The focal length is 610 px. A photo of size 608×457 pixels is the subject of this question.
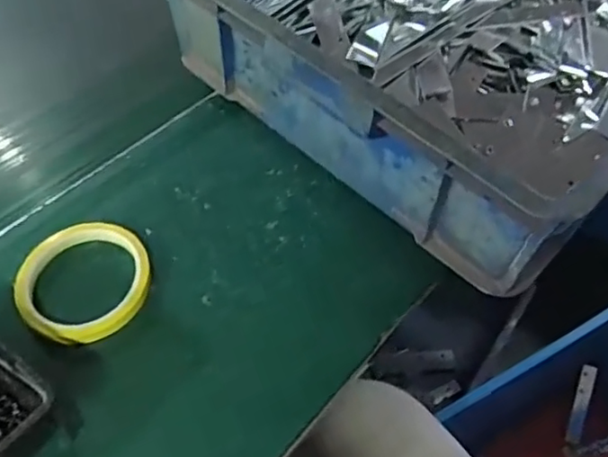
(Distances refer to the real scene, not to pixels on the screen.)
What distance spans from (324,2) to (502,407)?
103.1 cm

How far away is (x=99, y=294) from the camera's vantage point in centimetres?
46.6

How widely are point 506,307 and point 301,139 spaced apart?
2.653 ft

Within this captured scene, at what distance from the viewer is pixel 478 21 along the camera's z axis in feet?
1.878

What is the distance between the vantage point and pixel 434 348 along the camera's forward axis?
4.208ft

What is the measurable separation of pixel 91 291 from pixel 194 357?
0.303 ft

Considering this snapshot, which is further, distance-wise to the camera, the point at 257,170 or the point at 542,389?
the point at 542,389

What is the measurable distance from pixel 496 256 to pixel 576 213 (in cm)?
9.7

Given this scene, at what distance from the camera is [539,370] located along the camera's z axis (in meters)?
1.213

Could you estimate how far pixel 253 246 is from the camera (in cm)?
51.4

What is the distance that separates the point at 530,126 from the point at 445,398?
2.731 feet

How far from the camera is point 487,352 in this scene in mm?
1245

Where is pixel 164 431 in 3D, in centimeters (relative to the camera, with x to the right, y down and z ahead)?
(-9.0, 13.1, 41.4)

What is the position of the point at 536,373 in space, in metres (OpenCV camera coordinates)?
(0.470, 0.292, 1.220)

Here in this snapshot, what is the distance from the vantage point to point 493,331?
1.228m

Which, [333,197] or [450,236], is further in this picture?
[333,197]

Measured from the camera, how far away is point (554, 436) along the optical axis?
122.8cm

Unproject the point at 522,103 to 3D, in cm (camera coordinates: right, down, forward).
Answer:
(19.9, -11.3, 53.6)

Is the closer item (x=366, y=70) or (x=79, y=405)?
(x=79, y=405)

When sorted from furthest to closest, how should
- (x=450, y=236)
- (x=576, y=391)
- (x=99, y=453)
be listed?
1. (x=576, y=391)
2. (x=450, y=236)
3. (x=99, y=453)

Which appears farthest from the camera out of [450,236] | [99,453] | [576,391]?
[576,391]

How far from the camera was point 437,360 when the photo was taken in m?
1.282

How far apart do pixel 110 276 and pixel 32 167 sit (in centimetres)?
16.7
